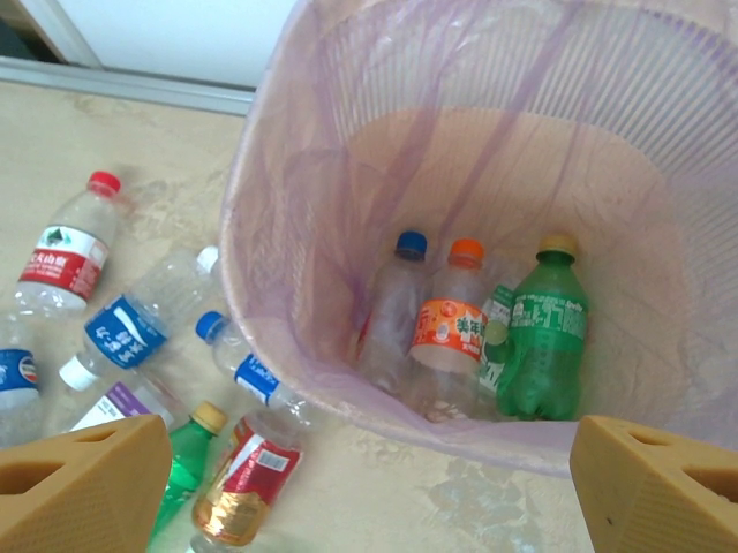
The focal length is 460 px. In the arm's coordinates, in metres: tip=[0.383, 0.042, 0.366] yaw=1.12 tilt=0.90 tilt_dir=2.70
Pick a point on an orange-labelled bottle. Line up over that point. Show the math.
Orange-labelled bottle: pixel (452, 323)
Spot straight below the gripper: (378, 474)
Gap right in the image ≈ 0.060 m
Gap up in the image ≈ 0.109 m
Image right, in the arm's axes = (cos(yaw), sin(yaw)) = (cos(1.12), sin(1.12)) = (0.436, 0.900)
Image up, in the arm's axes = (-sin(yaw), cos(yaw)) = (-0.900, 0.436)
Move = gap right · image right + gap up · image up = 0.060 · (0.436, 0.900) + 0.109 · (-0.900, 0.436) = (-0.072, 0.102) m
Target = tip + move = (0.383, 0.042) + (-0.072, 0.102) = (0.311, 0.144) m
Distance to move = √((-0.072)² + 0.102²) = 0.125 m
Lined up to begin with (within 0.02 m)? 0.125 ≥ 0.02, so no
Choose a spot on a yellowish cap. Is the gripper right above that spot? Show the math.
Yellowish cap: pixel (558, 244)
Spot straight below the gripper: (378, 474)
Gap right in the image ≈ 0.158 m
Gap up in the image ≈ 0.182 m
Image right, in the arm's axes = (cos(yaw), sin(yaw)) = (cos(1.12), sin(1.12)) = (0.436, 0.900)
Image up, in the arm's axes = (-sin(yaw), cos(yaw)) = (-0.900, 0.436)
Move = gap right · image right + gap up · image up = 0.158 · (0.436, 0.900) + 0.182 · (-0.900, 0.436) = (-0.095, 0.222) m
Target = tip + move = (0.383, 0.042) + (-0.095, 0.222) = (0.288, 0.264) m
Distance to move = √((-0.095)² + 0.222²) = 0.241 m
Lined up (within 0.02 m)? 0.241 ≥ 0.02, so no
